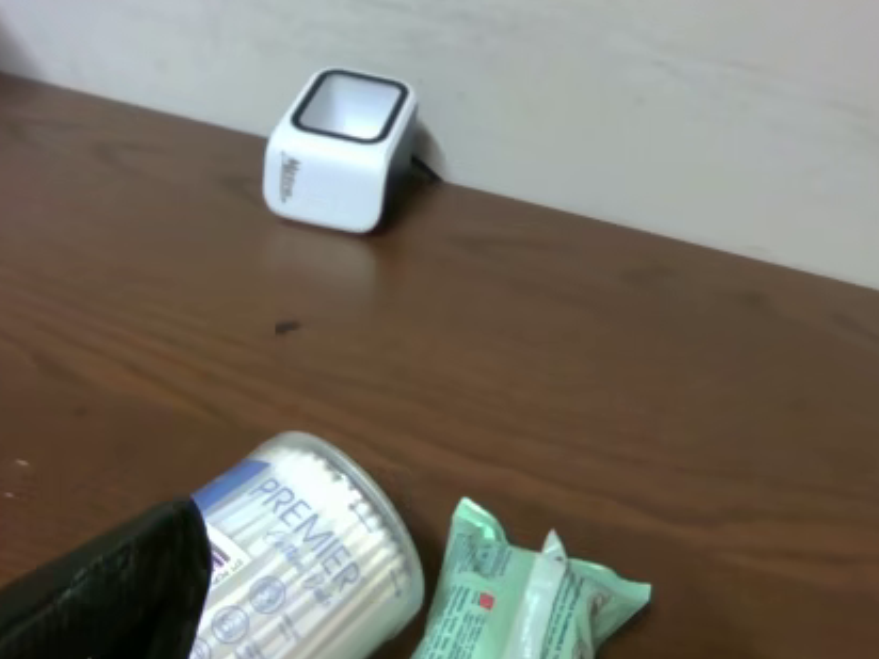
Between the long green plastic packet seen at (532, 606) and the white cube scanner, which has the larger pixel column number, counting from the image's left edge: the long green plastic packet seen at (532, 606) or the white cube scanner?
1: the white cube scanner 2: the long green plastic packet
2
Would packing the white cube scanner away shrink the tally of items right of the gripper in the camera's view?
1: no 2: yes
1
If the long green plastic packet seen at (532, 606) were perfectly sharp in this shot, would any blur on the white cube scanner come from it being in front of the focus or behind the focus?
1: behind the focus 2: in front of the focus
1
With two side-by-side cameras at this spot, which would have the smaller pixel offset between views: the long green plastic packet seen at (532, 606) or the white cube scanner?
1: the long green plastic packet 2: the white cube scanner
2
